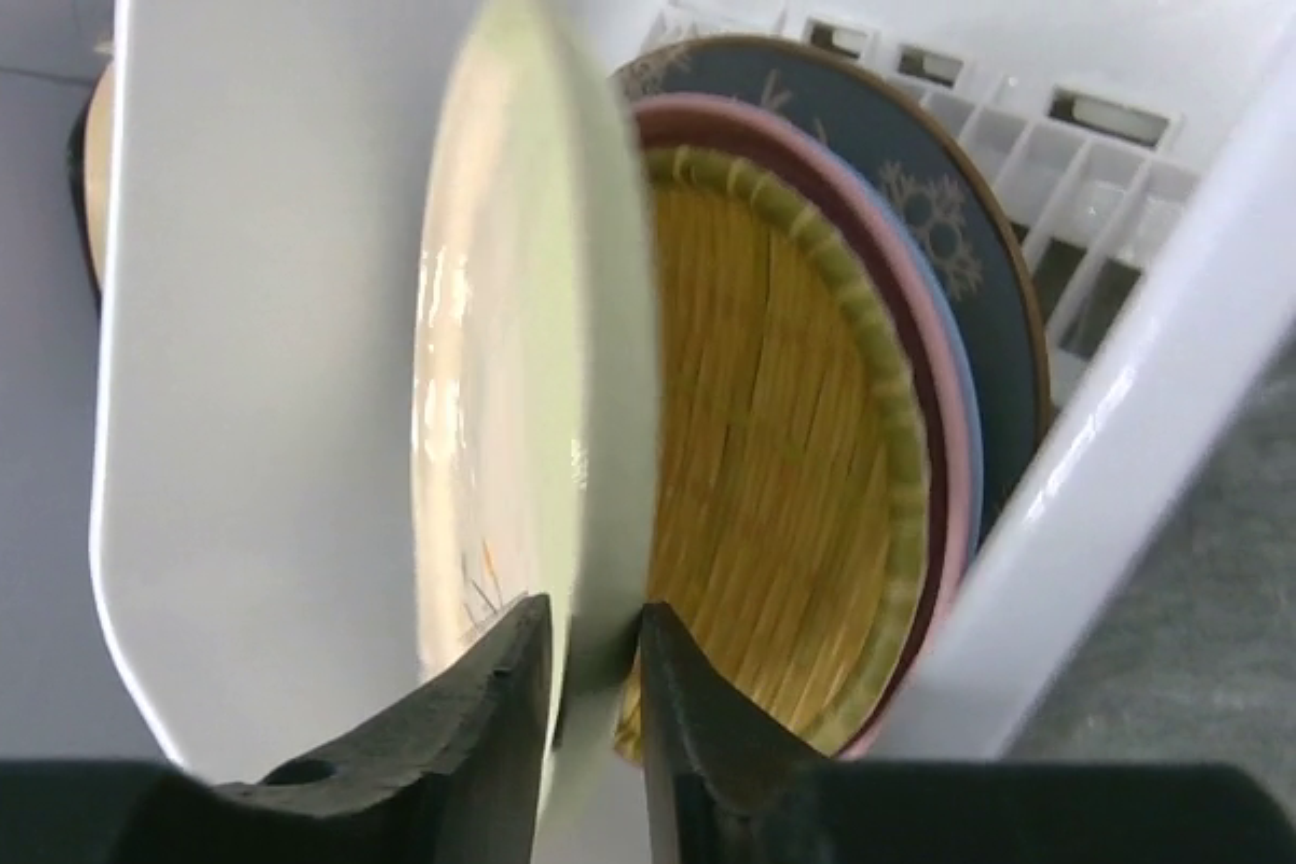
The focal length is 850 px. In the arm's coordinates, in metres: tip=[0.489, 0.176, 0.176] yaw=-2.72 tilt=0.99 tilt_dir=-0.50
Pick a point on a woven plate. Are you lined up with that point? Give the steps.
Woven plate: at (790, 522)
Where the gripper would land if it went straight down: (592, 618)
Gap right in the picture: about -0.014 m (measured in the arm's xy plane; from this camera angle, the point appears right of the landing spot)
Gap up in the picture: about 0.006 m
Picture right, in the arm's axes = (cos(yaw), sin(yaw)) = (cos(-2.72), sin(-2.72)) = (-0.912, -0.409)
Picture up, in the arm's axes = (-sin(yaw), cos(yaw)) = (0.409, -0.912)
Move = gap right * picture right + gap up * picture up = -0.014 * (-0.912, -0.409) + 0.006 * (0.409, -0.912) = (0.015, 0.000) m
Goal = tip + move = (0.489, 0.176) + (0.015, 0.000) = (0.504, 0.176) m
Distance to move = sqrt(0.015^2 + 0.000^2) = 0.015 m
Lined up (within 0.02 m)? 0.015 < 0.02, so yes
